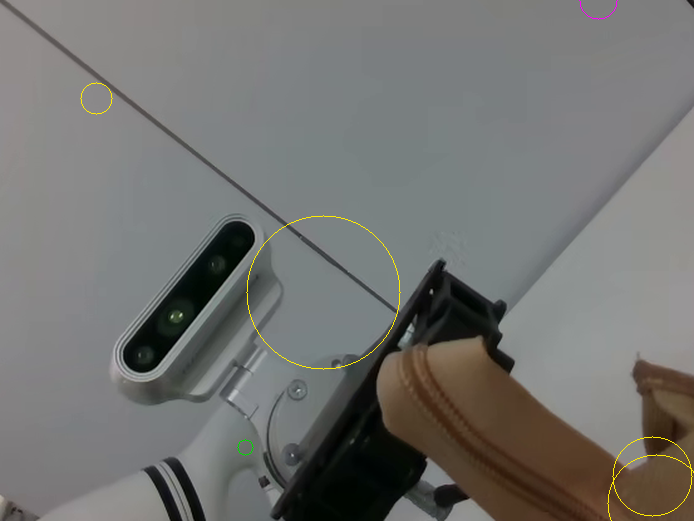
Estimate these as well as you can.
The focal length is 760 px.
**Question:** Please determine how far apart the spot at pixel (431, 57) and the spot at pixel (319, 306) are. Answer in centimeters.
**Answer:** 25.9

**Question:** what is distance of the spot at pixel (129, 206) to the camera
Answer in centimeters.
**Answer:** 68.5

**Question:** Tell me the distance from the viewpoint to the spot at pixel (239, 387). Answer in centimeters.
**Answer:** 38.8

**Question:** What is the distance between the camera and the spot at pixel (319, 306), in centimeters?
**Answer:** 74.4

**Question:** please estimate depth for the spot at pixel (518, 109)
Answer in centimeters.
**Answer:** 72.5

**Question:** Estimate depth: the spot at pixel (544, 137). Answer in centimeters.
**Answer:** 73.6

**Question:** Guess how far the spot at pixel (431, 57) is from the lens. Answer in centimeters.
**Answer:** 69.7

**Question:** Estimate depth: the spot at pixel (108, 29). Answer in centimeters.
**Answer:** 64.2

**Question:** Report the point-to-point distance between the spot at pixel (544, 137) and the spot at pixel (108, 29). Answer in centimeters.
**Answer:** 40.8

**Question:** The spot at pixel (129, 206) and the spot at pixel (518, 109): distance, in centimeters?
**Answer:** 37.3

